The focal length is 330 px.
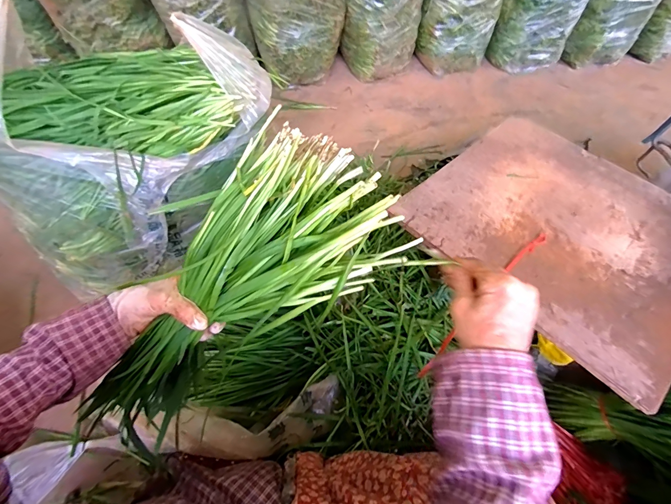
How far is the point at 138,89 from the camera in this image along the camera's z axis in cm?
56.9

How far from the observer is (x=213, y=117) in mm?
530

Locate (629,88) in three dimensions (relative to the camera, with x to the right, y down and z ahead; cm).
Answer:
(126.4, -70.1, 144.0)

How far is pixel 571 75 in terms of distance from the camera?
1.47m

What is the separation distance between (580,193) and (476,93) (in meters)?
0.98

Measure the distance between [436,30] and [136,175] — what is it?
1288 mm

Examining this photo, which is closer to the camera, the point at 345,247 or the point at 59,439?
the point at 345,247

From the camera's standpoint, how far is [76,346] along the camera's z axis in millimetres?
355

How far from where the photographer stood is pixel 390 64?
137.6cm

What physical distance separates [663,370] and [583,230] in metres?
0.23

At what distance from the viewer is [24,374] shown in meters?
0.34

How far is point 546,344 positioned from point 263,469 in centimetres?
55.0

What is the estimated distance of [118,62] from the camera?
624mm

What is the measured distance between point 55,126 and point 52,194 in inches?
4.48

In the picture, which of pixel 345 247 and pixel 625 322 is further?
pixel 625 322

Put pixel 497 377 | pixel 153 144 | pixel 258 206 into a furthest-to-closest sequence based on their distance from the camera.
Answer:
pixel 153 144 → pixel 258 206 → pixel 497 377

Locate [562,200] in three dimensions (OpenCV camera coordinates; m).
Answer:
(0.401, -0.092, 0.592)

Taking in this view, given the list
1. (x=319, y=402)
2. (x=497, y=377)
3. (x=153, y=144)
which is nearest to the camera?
(x=497, y=377)

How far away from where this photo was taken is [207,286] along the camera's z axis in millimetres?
362

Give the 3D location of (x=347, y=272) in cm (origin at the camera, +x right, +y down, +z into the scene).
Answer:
(1.3, 2.2, 36.0)

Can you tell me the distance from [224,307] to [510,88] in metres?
1.55

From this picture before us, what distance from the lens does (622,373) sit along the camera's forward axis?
0.43 m

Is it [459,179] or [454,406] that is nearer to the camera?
[454,406]
